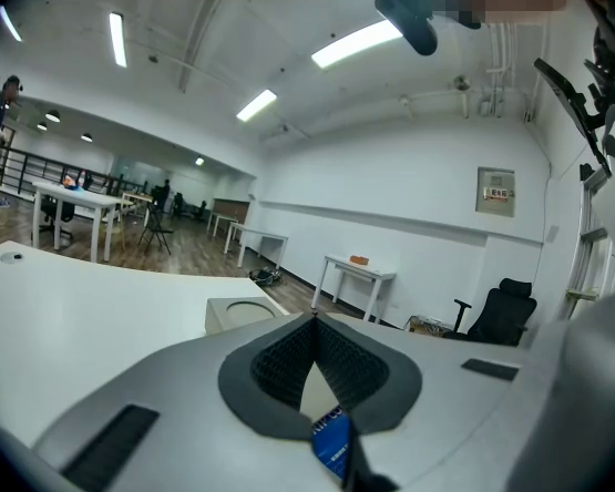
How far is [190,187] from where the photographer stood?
5013mm

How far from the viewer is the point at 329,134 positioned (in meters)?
2.959

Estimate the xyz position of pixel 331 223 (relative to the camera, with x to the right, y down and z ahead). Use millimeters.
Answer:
(418, -388, 2831)

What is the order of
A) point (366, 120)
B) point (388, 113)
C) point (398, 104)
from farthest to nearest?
point (366, 120) > point (388, 113) > point (398, 104)

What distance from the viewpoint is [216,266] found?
264.2 cm

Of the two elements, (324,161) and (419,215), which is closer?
(419,215)

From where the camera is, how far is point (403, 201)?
1.966m

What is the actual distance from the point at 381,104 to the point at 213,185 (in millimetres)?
5768

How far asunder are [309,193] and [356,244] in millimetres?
1396

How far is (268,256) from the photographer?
394.4 centimetres

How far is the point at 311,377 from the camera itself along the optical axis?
0.657 ft

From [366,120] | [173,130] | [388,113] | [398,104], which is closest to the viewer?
[398,104]

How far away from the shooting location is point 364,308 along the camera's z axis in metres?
2.294

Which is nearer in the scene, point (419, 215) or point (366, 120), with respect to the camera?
point (419, 215)

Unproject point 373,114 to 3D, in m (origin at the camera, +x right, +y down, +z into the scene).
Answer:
(1.093, -2.154, 2.173)

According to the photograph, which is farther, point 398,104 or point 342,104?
point 342,104

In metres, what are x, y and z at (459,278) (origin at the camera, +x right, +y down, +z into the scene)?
(1.731, 0.413, 1.520)

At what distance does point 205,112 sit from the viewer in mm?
2988

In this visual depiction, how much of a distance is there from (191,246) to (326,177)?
311.5 centimetres

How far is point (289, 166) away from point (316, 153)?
2.670ft

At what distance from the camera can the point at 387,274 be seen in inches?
69.24

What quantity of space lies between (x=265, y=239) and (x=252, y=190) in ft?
5.054

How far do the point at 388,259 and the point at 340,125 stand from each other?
2605 mm
